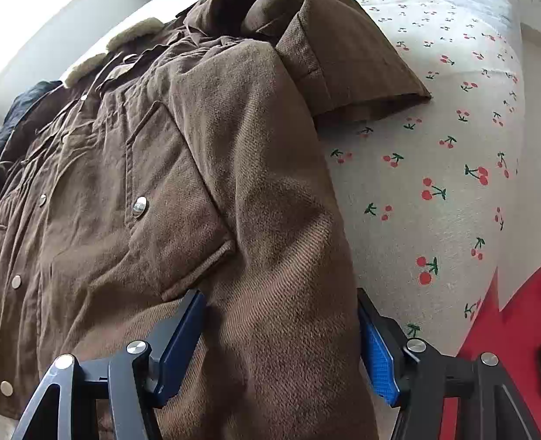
Prompt: Say whether the point at column 102, row 82 sits closer to the lens than the point at column 113, row 228 does. Write 1 for yes and 0 for no.
Response: 0

Prompt: I need to know which of the point at column 327, row 262 and the point at column 341, row 3 is farther from the camera.
Response: The point at column 341, row 3.

Prompt: Say how much deeper the point at column 169, row 103 sits than the point at column 287, row 278. Give it in cm.
Response: 8.0 cm farther.

Prompt: What is the distance between the point at column 341, row 3 and the point at column 287, row 278, measured point to point? Give it in cm.
Response: It's about 18.6 cm.

Prompt: Estimate the camera's range to the point at column 438, row 127. Give it in cm.
Response: Around 14.9 cm.

